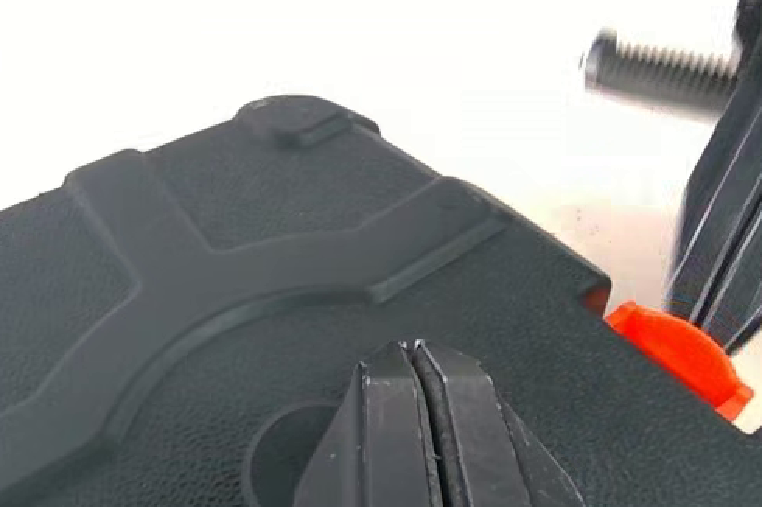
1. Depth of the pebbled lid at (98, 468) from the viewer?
about 10.1 cm
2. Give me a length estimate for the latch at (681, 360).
about 2.9 cm
